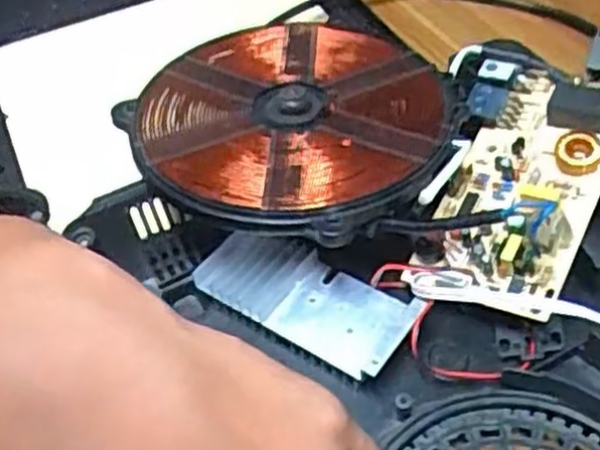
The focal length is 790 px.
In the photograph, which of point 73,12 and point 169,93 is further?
point 73,12

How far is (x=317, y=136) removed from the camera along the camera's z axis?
0.372 metres

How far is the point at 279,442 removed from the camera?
19.9cm

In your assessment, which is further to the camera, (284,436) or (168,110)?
(168,110)

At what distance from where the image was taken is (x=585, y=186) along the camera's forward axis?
35.8 cm

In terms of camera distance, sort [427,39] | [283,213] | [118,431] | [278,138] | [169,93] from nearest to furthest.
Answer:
1. [118,431]
2. [283,213]
3. [278,138]
4. [169,93]
5. [427,39]

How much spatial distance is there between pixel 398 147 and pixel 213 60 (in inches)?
4.93

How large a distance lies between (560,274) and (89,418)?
0.752 feet

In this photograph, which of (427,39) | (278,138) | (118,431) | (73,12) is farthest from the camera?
(73,12)

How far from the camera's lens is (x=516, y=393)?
1.065ft

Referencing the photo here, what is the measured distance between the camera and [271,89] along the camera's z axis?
399 millimetres

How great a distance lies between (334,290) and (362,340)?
1.33 inches

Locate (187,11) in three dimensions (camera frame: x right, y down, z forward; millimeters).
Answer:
(-85, -163, 604)

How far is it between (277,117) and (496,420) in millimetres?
176

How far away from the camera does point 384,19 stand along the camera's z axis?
0.567 metres

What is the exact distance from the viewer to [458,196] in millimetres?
379

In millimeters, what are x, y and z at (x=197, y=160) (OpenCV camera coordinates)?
(-47, -30, 366)

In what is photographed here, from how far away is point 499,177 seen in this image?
375 millimetres

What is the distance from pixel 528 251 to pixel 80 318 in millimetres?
211

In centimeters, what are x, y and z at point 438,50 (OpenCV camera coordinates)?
(10.1, -12.7, 56.7)

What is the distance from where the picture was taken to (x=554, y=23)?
553 millimetres

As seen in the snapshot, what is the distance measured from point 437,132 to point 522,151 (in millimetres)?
47

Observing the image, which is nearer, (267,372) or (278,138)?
(267,372)
